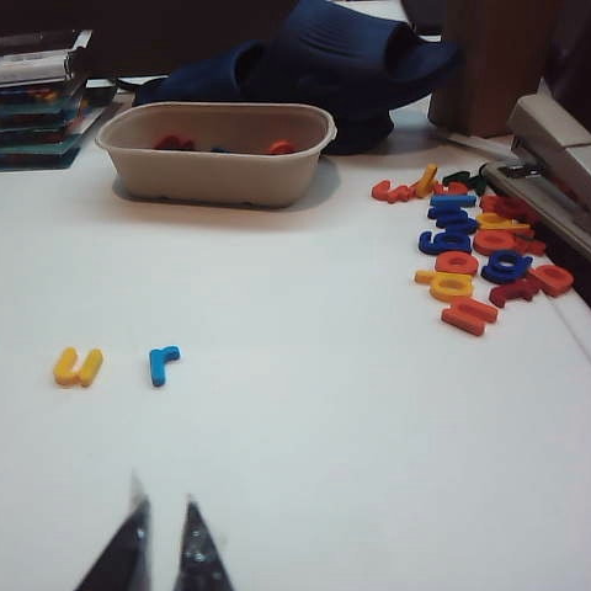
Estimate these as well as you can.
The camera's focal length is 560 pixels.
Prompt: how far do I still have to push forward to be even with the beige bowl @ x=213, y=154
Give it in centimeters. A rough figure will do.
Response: 34

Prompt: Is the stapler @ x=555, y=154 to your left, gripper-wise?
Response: Nope.

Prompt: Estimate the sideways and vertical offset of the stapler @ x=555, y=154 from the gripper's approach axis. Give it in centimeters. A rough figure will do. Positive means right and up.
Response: (23, -4)

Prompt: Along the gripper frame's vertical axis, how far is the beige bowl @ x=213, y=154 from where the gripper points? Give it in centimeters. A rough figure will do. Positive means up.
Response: -4

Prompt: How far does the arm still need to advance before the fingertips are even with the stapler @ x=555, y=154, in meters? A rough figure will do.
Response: 0.31

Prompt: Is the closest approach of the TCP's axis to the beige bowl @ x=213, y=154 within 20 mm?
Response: Nope.

